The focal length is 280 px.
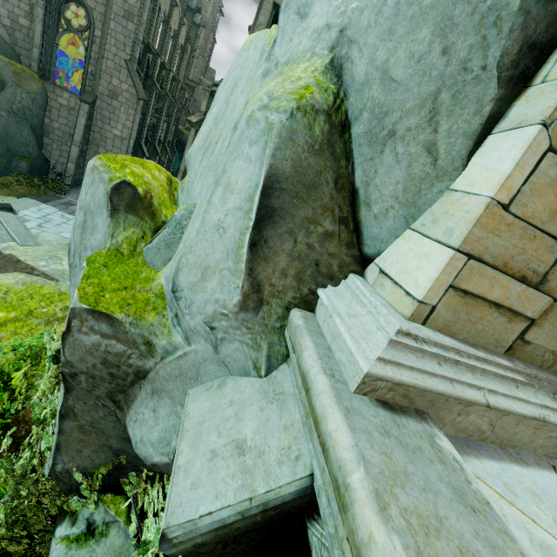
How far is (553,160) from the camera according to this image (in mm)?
1487

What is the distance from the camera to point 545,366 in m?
2.06

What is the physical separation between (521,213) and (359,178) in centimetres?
103

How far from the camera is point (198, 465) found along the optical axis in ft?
4.99

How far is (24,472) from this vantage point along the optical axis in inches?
143

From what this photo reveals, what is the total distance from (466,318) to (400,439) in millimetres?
929

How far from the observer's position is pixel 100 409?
2.81 meters

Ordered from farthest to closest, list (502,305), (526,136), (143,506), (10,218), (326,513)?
1. (10,218)
2. (143,506)
3. (502,305)
4. (526,136)
5. (326,513)

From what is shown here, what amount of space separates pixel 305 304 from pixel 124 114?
2390 centimetres

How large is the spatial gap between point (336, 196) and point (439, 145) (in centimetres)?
70

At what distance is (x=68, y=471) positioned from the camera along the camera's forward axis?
3.34 metres

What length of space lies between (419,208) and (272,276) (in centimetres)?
112

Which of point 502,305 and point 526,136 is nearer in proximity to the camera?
point 526,136

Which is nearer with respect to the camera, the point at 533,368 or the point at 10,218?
the point at 533,368

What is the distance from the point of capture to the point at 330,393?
1.35m

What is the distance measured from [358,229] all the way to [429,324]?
2.95 feet

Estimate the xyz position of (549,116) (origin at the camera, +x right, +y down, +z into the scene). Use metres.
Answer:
(1.36, -0.82, 1.40)

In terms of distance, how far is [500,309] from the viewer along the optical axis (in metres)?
1.79

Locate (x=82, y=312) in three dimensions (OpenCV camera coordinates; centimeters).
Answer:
(-166, 29, 236)

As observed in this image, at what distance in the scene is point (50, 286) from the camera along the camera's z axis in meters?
9.20

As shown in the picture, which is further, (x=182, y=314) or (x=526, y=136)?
(x=182, y=314)

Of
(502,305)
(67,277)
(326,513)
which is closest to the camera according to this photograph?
(326,513)

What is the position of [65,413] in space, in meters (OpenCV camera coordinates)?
(-2.26, 1.44, 2.96)
